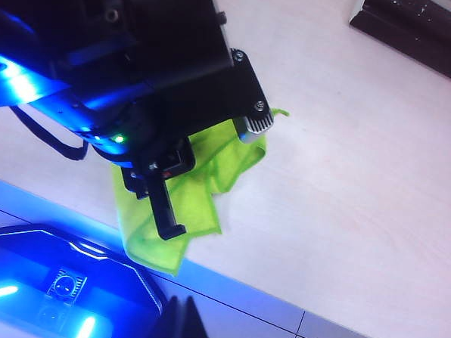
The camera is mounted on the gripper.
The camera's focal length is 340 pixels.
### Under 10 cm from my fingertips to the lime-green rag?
no

